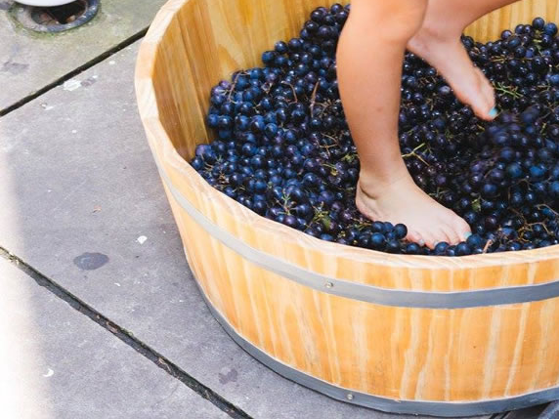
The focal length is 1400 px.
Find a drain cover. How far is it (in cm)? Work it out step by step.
Pixel: (58, 15)
Edges: (19, 21), (97, 9)
Size in the image = sqrt((97 - 19)**2 + (21 - 9)**2) = 79 px
Actual size ~ 13.3 cm
Depth = focal length * actual size / size in the image = 1400 * 13.3 / 79 = 235.7 cm
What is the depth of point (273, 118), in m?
2.030
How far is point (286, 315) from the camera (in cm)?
175.8
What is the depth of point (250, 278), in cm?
175.0
